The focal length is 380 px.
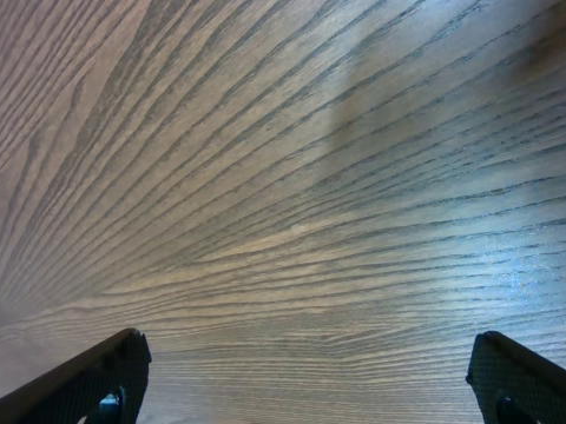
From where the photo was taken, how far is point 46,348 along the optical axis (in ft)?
1.617

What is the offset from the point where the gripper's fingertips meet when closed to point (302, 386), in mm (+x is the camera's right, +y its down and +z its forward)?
(8, 89, 174)

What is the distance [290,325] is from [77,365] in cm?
17.5

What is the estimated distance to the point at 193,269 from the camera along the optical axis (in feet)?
0.835

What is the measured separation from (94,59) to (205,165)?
3.00 inches

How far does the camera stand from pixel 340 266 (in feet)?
0.633

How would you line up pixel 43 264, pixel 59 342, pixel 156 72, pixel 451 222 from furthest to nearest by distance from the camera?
1. pixel 59 342
2. pixel 43 264
3. pixel 156 72
4. pixel 451 222

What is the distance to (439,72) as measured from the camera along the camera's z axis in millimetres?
125

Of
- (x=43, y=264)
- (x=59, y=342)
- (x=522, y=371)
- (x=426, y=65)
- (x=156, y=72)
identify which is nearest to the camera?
(x=522, y=371)

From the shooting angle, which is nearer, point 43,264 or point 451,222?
point 451,222

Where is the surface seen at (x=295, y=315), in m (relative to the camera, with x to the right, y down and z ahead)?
(0.008, 0.062, 0.230)

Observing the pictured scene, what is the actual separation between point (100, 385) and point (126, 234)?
0.207m

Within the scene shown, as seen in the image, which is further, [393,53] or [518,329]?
[518,329]

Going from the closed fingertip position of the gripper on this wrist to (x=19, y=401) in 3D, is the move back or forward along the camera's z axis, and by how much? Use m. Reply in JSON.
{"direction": "back", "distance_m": 0.033}

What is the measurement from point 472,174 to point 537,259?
0.143 ft

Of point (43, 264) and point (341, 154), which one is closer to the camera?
point (341, 154)

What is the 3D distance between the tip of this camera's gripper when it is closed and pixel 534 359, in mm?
49

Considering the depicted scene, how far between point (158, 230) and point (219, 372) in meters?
0.139

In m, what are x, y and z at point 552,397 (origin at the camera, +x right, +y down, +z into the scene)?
(0.046, 0.032, 0.062)

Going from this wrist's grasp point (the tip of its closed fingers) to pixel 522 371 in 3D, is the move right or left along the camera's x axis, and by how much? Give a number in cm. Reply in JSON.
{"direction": "right", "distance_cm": 4.0}

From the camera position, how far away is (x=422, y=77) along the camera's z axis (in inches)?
5.07

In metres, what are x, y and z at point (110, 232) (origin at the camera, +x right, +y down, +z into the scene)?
(-0.121, 0.015, 0.278)

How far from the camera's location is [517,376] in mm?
72

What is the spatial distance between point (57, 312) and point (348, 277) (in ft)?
1.154

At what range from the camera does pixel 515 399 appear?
0.242ft

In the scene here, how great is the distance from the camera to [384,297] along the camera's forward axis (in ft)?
0.621

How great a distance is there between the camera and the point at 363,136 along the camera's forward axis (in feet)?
0.493
